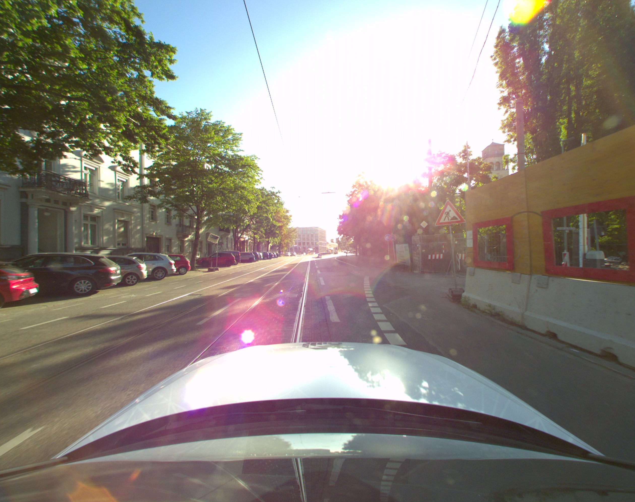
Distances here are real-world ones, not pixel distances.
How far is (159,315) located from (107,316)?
1.29 m

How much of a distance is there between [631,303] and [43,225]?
24369mm

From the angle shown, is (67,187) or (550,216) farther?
(67,187)

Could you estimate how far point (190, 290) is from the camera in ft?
33.3

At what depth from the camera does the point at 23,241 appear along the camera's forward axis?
13.1 metres

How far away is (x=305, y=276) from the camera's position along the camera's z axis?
49.7 feet

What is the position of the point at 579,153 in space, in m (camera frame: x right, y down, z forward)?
(3.98, -1.47, 3.68)

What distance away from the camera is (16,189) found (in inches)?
508

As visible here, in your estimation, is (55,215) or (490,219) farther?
(55,215)

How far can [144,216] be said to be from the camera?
22.7 meters

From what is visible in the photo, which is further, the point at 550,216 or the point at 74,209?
the point at 74,209

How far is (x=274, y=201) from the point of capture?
1443 inches

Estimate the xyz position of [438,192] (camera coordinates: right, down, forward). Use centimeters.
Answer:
(962, -457, 1947)

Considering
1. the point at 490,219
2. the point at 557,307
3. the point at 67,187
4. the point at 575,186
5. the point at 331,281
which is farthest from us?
the point at 67,187

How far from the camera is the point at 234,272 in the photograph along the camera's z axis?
20.1m

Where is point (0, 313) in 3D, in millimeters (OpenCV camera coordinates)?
(-8703, 1691, 6803)

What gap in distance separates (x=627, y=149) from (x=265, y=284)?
10.8 m

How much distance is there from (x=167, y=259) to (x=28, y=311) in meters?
8.92

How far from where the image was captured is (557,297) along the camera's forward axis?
4088 millimetres

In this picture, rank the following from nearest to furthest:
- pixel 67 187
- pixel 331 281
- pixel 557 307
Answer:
pixel 557 307, pixel 331 281, pixel 67 187

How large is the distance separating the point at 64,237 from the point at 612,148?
23.0 meters

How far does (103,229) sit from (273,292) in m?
17.1

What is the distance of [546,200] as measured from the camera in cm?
425
